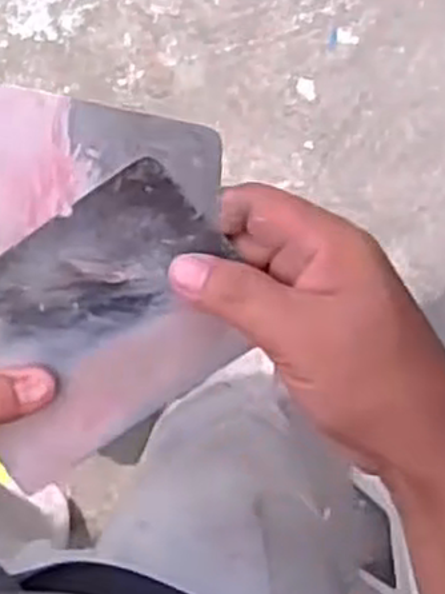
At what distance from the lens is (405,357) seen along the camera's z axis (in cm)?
35.9

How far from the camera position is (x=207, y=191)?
0.373 metres

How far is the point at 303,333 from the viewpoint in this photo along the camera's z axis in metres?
0.361

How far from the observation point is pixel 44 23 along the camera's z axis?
1345 mm

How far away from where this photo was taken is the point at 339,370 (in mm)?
360

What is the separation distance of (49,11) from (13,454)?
3.534 ft

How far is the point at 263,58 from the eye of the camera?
4.669ft

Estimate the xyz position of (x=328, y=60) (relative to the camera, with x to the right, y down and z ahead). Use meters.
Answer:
(0.165, -0.372, 1.458)

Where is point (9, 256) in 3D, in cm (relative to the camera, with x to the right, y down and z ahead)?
(-8.8, -1.6, 37.6)

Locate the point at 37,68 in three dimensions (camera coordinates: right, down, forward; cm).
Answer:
(-27.7, -34.3, 134.8)

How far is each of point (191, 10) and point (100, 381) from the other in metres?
1.106

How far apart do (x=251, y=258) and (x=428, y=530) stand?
124 mm

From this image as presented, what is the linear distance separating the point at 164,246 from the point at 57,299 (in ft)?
0.164

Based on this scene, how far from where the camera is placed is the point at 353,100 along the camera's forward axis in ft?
4.859

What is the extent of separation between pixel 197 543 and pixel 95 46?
0.892 m

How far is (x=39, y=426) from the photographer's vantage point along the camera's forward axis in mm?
404

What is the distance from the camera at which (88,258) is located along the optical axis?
0.380m

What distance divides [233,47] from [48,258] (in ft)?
3.625
